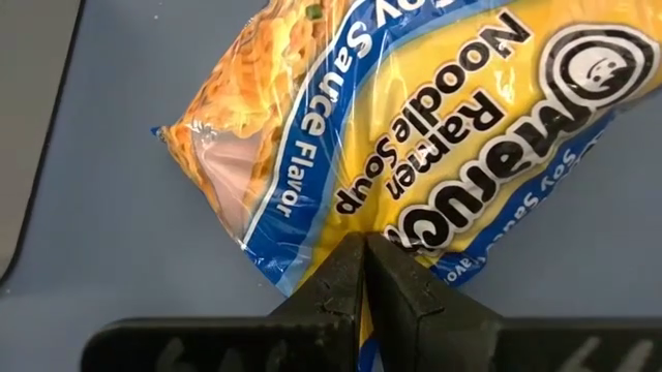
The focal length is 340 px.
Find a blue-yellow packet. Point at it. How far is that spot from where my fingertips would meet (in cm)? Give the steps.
Where the fingertips would meet: at (364, 248), depth: about 11.0 cm
Blue-yellow packet: at (396, 118), depth: about 9.0 cm
Forward = object depth - fingertip depth = 9.0 - 11.0 = -2.0 cm
Right of the fingertips: about 0.7 cm
Down from the fingertips: about -3.8 cm
Distance = sqrt(forward^2 + right^2 + down^2) = sqrt((-2.0)^2 + 0.7^2 + (-3.8)^2) = 4.4 cm
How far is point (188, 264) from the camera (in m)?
0.12
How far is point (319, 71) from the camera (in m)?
0.09
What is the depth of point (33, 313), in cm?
12.8
